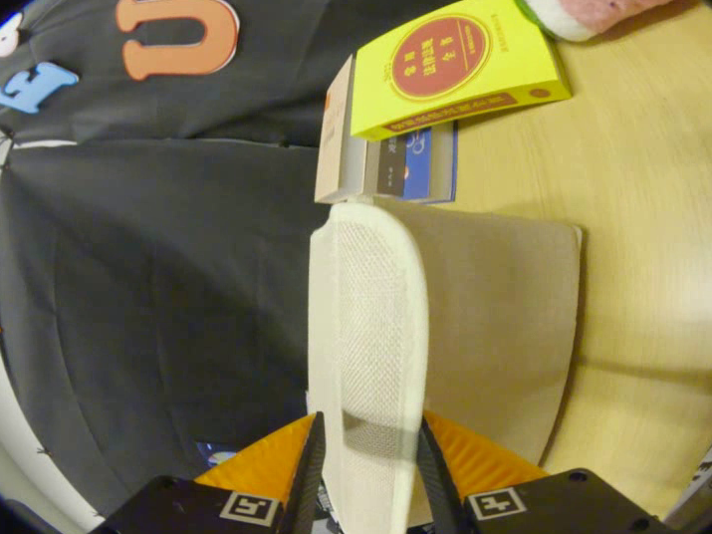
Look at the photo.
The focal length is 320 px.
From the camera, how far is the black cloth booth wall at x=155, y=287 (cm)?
86.5 centimetres
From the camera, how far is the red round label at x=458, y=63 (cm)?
24.3 centimetres
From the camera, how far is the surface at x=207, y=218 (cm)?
88.9 centimetres
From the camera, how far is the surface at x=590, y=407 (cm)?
17.3 centimetres
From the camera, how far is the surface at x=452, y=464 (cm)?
8.3 centimetres
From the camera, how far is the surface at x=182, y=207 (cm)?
86.7 centimetres
